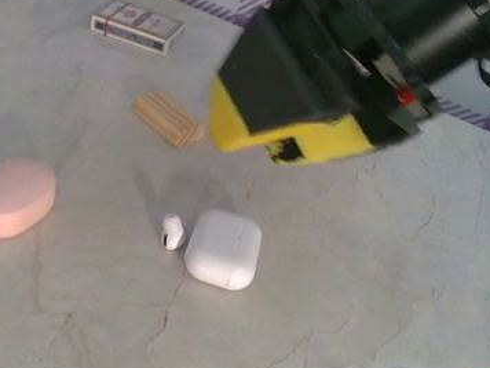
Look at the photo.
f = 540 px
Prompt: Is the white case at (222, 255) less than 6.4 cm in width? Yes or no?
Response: Yes

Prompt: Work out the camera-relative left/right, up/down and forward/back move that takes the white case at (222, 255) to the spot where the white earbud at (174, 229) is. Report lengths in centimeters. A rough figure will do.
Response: Left: 3 cm, up: 2 cm and forward: 2 cm

